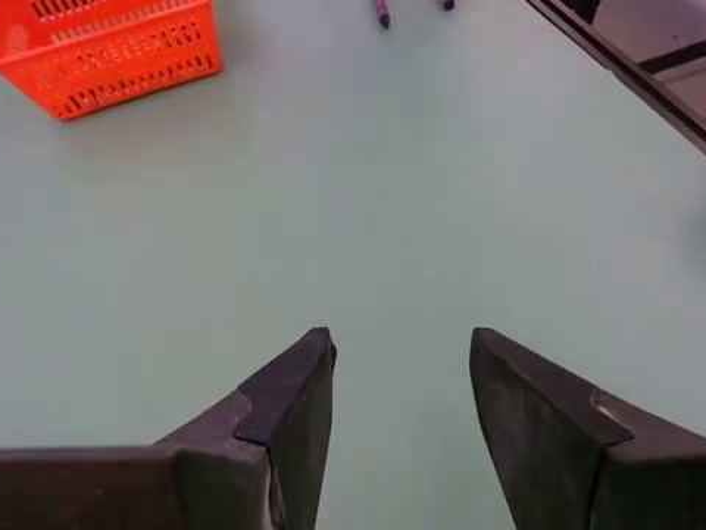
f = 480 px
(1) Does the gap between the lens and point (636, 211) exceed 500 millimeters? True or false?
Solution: false
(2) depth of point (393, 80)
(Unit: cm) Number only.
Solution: 31.6
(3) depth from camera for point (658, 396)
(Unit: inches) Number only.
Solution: 7.3
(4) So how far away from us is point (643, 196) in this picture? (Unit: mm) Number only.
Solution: 239
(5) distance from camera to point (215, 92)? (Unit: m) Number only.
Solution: 0.333
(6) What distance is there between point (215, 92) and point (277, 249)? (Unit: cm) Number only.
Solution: 15.2
